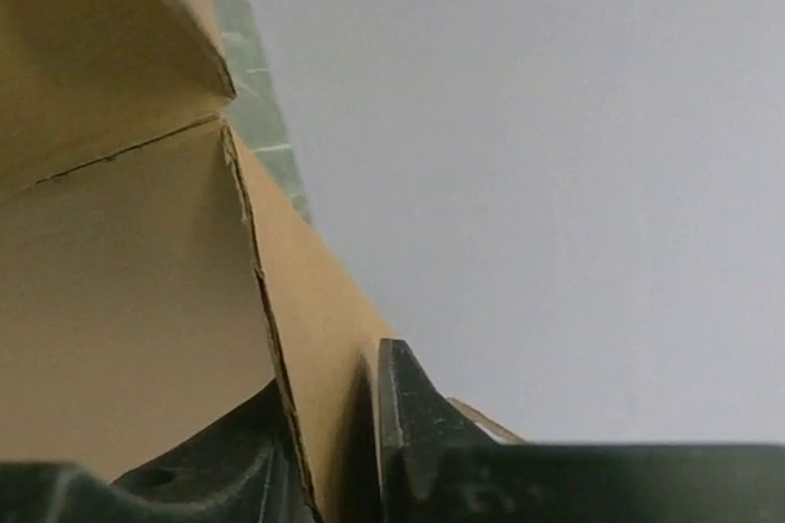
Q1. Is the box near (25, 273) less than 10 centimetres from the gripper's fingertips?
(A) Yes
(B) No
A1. A

